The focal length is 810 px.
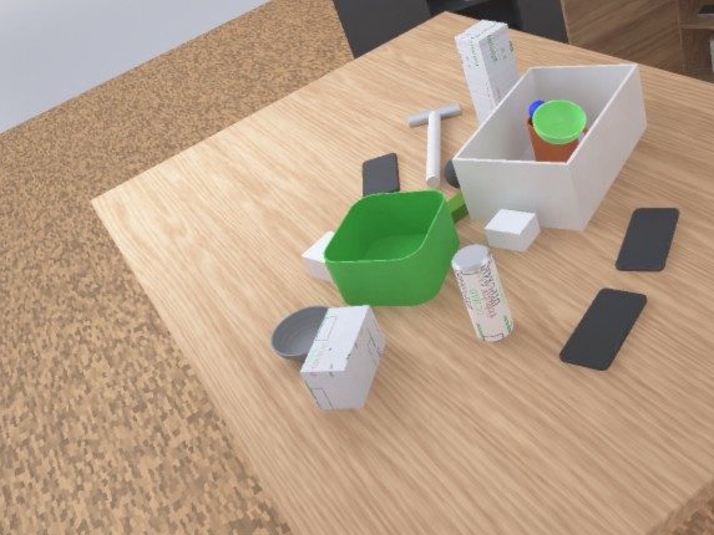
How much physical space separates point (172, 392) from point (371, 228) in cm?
138.0

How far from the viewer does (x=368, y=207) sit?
134.2 cm

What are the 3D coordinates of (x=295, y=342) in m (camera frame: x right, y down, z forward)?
(-0.091, 0.114, 1.231)

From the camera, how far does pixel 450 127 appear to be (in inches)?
63.65

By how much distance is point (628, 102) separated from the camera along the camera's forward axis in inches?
50.99

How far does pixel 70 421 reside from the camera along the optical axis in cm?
259.5

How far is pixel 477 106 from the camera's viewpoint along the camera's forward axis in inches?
59.24

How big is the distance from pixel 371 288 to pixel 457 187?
297 millimetres

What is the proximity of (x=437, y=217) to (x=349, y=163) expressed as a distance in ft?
1.52

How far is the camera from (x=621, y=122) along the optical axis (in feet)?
4.20

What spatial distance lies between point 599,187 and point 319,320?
1.584 feet

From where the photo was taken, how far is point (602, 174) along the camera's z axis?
1.24 m

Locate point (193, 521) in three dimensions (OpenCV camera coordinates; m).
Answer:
(-0.409, 0.641, 2.077)

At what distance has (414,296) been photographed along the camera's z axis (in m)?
1.20

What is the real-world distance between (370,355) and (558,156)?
502mm

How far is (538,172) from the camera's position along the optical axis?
1.18 m

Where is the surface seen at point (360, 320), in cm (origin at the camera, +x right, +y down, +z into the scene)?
(0.5, 7.2, 110.4)
